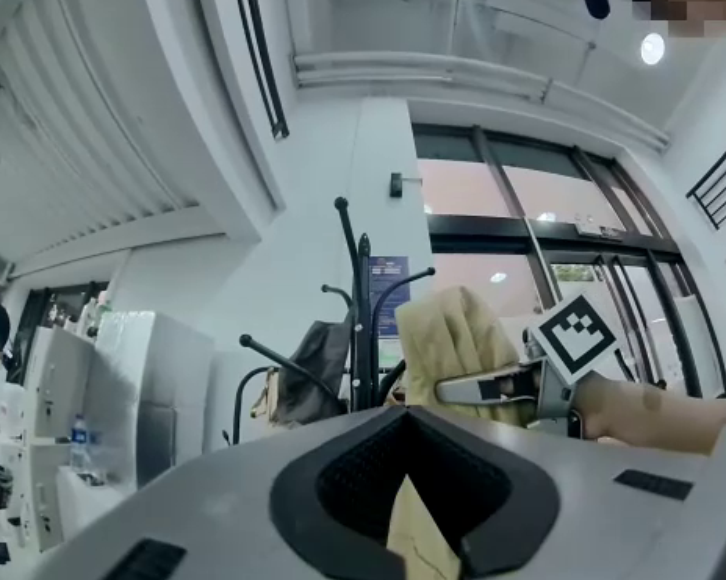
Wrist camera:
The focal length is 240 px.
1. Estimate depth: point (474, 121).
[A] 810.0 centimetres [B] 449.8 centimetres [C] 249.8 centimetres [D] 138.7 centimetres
C
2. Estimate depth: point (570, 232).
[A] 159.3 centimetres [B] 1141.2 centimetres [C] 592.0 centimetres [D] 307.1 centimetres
A
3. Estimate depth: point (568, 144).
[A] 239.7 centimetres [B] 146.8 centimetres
A
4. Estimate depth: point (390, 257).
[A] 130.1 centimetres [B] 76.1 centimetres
A
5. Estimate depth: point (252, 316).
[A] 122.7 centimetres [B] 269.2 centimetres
A
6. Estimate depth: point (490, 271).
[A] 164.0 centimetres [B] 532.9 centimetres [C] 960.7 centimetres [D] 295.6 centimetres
A
